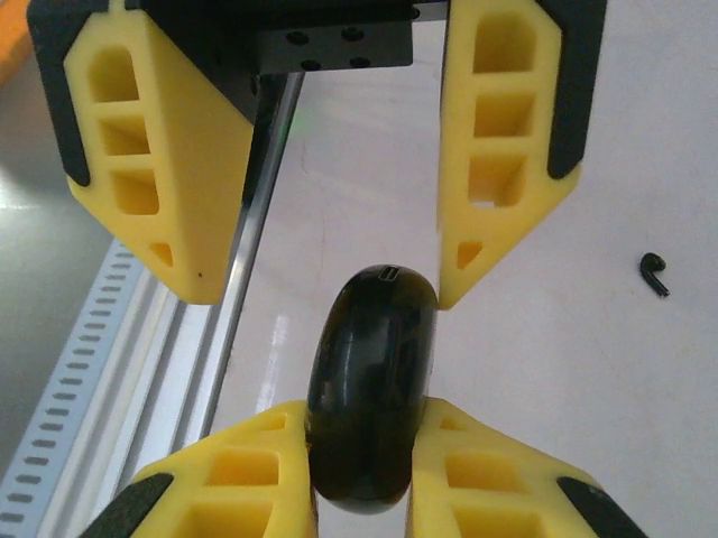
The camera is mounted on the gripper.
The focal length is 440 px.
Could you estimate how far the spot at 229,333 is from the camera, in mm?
326 millimeters
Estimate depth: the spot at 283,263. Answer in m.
0.351 meters
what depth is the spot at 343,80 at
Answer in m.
0.463 meters
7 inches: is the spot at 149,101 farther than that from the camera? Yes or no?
No
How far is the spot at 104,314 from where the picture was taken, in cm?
34.6 centimeters
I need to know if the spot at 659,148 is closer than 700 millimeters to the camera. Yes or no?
Yes
